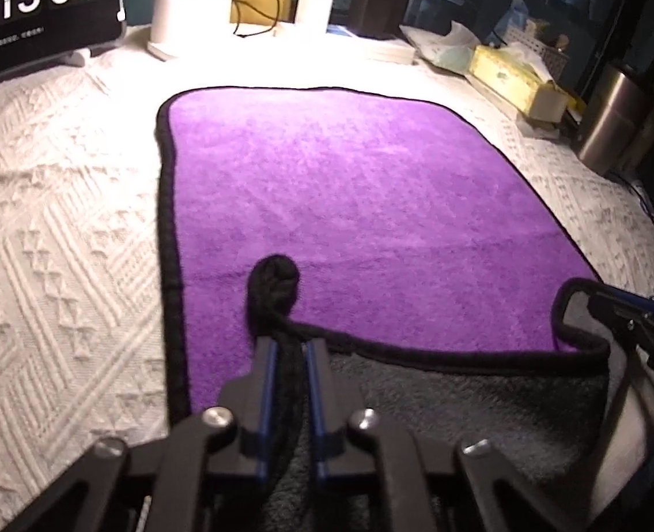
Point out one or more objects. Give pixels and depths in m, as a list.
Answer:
- grey underside (444, 404): 0.127 m
- purple towel (273, 280): 0.151 m

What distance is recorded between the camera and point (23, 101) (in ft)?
0.66

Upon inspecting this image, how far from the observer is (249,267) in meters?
0.16

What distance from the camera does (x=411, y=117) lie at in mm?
306

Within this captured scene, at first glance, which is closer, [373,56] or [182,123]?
[182,123]

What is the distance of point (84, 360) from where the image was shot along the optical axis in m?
0.11

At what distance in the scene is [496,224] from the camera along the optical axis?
0.751ft

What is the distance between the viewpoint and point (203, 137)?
0.21m

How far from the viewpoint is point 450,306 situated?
0.567 feet

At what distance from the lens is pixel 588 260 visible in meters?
0.24

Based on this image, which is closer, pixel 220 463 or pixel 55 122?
pixel 220 463

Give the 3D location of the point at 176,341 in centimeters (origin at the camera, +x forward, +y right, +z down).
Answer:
(12.7, -5.8, 3.0)

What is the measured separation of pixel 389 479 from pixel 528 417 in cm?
10.0

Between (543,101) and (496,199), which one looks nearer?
(496,199)

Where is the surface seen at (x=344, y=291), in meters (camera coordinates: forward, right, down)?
(0.162, 0.008, 0.012)

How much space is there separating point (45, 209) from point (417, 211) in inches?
8.70

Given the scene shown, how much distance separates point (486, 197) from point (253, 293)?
0.20 m

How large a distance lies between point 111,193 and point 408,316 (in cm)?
17.0
